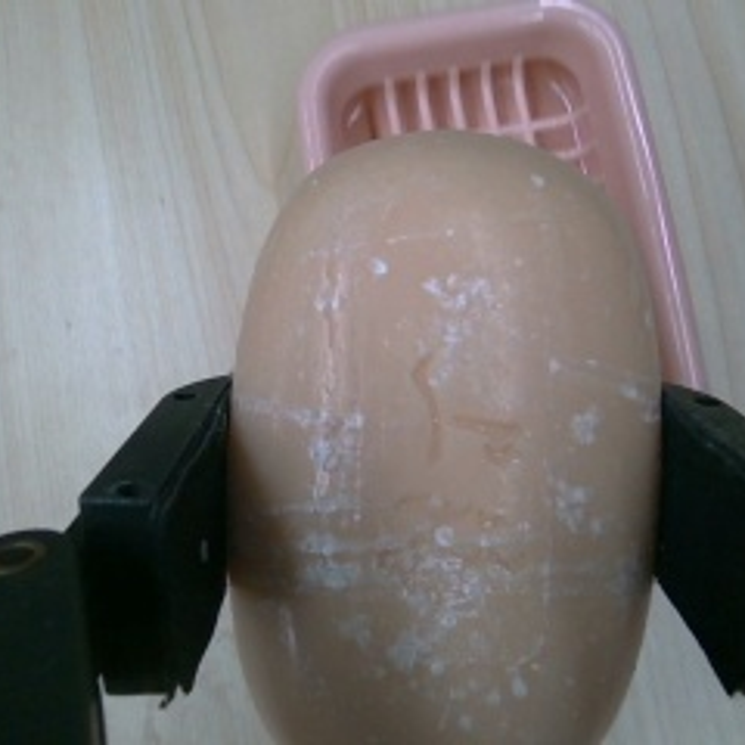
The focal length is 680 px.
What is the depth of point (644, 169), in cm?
16.2
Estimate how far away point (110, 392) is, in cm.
19.5
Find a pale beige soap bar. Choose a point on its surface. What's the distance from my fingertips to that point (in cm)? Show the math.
Where the fingertips would meet: pixel (421, 411), depth ~ 11.2 cm
Pale beige soap bar: pixel (445, 454), depth ~ 7.3 cm
Ahead = object depth - fingertip depth = 7.3 - 11.2 = -3.9 cm
Right of the fingertips ~ -0.1 cm
Down from the fingertips ~ 0.2 cm
Straight-line distance = sqrt(ahead**2 + right**2 + down**2) = sqrt((-3.9)**2 + (-0.1)**2 + 0.2**2) = 3.9 cm
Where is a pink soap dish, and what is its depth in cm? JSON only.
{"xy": [516, 69], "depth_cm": 17.2}
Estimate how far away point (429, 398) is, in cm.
7.4
